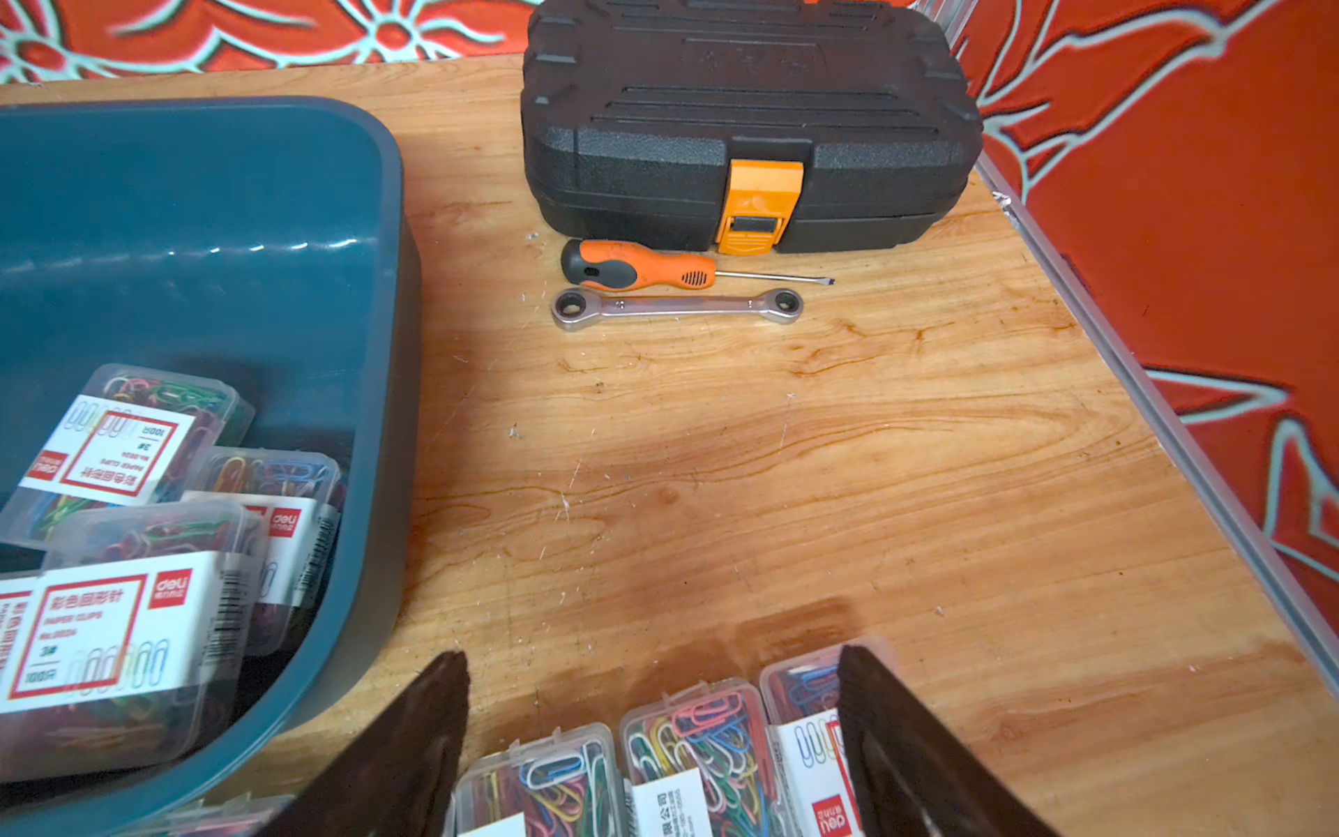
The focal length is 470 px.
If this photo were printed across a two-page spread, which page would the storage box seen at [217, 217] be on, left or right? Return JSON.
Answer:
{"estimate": "left"}
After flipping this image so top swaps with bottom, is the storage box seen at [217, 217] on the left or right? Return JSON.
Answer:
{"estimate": "left"}
